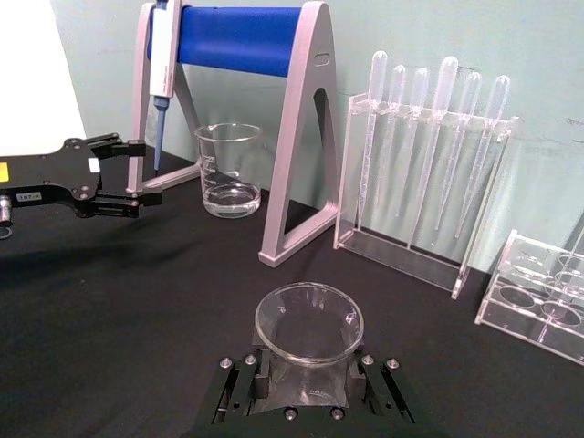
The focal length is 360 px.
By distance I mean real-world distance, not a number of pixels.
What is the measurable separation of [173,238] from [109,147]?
0.466 feet

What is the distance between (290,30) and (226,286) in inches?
10.85

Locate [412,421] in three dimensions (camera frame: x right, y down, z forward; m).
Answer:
(0.041, 0.067, 0.118)

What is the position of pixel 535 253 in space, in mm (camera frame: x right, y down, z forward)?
(257, 36, 373)

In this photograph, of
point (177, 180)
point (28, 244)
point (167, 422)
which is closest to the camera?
point (167, 422)

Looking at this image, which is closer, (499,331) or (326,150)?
(499,331)

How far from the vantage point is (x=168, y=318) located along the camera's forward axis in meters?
0.35

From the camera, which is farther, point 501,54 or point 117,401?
point 501,54

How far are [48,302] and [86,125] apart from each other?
0.77m

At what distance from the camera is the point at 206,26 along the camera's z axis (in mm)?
431

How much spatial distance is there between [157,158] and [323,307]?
41.9 centimetres

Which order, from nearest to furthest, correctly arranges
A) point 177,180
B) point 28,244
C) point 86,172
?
1. point 86,172
2. point 28,244
3. point 177,180

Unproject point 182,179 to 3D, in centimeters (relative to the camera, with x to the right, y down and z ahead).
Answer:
(-18.6, -7.0, 62.7)

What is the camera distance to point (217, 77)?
23.51 inches

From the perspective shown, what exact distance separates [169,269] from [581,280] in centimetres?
43.1

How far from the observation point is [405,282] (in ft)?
1.32

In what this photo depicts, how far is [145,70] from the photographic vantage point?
497 mm

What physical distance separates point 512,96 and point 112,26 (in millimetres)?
736

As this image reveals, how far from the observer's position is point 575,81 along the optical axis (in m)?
0.31

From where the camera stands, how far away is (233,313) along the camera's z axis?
0.36 m

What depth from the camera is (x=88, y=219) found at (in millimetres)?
501

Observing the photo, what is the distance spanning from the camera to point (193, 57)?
0.45 m

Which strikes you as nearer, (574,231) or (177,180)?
(574,231)
